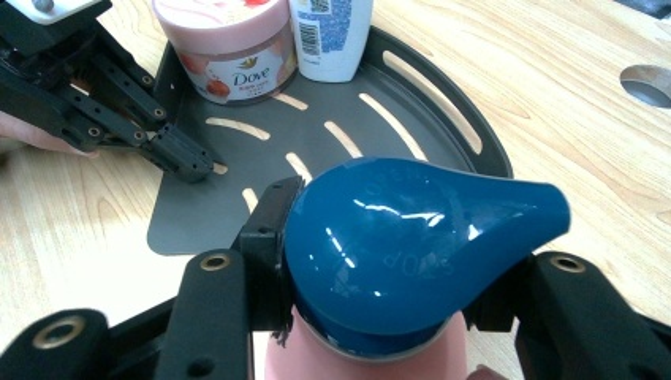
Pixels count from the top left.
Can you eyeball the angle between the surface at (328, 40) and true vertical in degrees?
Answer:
0
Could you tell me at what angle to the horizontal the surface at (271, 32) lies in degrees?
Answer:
88
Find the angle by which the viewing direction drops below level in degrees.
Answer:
59
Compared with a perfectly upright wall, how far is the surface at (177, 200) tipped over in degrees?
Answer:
90
